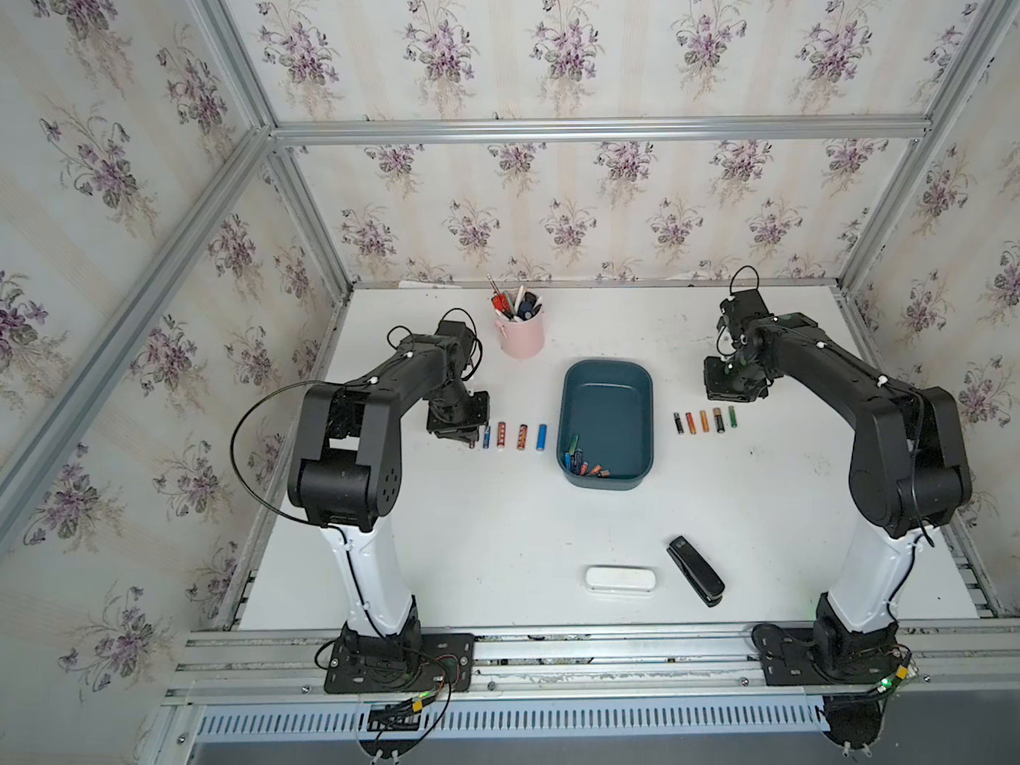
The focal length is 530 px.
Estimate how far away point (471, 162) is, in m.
1.036
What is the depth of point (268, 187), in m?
0.993
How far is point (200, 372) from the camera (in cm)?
81.1
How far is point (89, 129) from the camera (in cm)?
62.8
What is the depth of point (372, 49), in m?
0.876
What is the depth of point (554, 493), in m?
0.913
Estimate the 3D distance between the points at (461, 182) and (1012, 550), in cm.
114.4
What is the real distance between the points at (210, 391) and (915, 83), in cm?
129.2
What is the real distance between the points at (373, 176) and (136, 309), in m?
0.505
